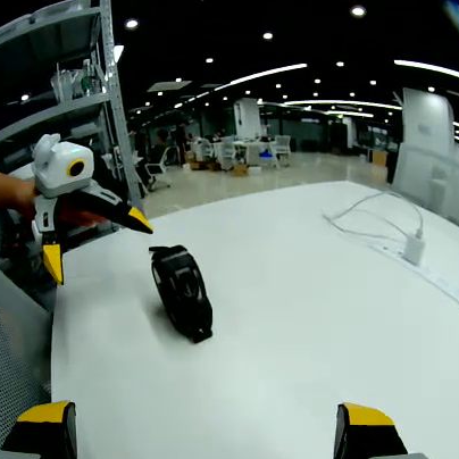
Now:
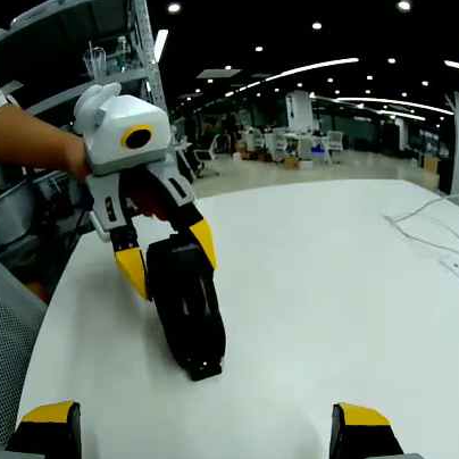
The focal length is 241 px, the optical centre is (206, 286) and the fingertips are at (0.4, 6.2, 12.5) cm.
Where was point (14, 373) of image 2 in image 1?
[29, 373]
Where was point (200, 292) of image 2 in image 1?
[195, 281]
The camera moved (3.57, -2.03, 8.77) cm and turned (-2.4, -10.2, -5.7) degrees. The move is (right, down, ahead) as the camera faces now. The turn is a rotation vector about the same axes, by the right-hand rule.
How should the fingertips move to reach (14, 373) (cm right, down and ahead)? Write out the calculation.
Match in image 1: (29, 373)
Lens distortion: too large to triangulate
Depth by eye ≈ 20.6 cm
Right of the camera ≈ -23.1 cm
Down from the camera ≈ 10.5 cm
From the fingertips = (right, down, depth) − fingertips = (-23.1, 10.5, 20.6) − (0.4, 6.2, 12.5) = (-23.5, 4.3, 8.1) cm
Would closing now pinch that exact spot? no
